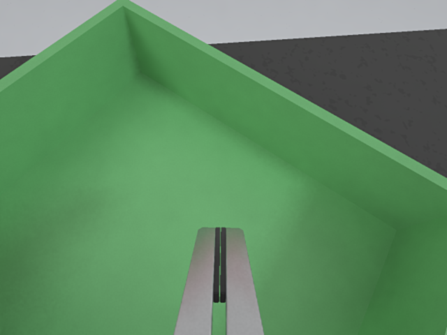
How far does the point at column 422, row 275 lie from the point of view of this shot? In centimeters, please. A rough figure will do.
13 centimeters.

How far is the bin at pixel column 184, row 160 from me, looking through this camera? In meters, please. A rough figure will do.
0.19 meters.

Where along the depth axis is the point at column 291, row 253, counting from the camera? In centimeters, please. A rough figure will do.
17 centimeters.

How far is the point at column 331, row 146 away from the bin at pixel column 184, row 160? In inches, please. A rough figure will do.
4 inches.

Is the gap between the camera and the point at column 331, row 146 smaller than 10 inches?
Yes.

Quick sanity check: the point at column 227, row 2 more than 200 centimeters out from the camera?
No.

